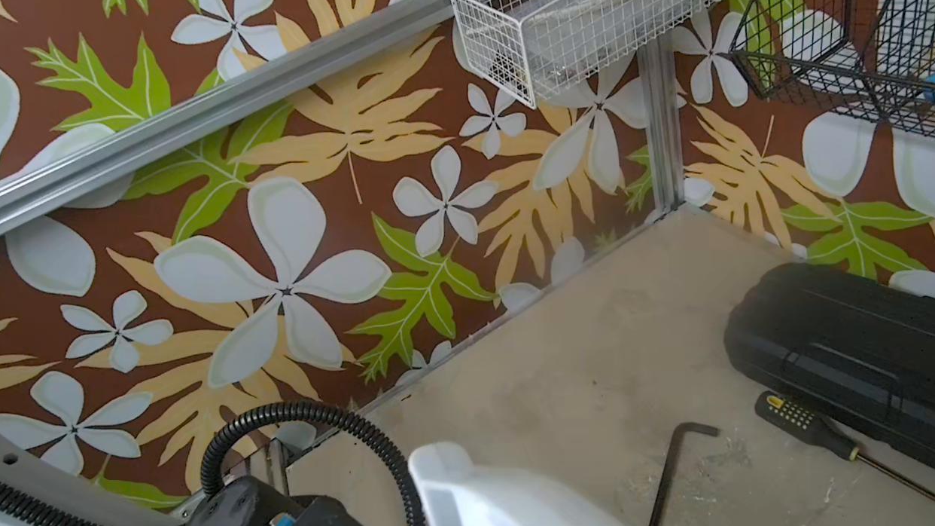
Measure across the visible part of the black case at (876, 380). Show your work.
True size ≈ 14.1 cm
Edges: (856, 428), (912, 295)
Size in pixels = √((912 - 856)² + (428 - 295)²) = 144 px
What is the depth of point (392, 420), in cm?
69.5
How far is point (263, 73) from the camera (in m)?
0.505
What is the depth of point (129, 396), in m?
0.603
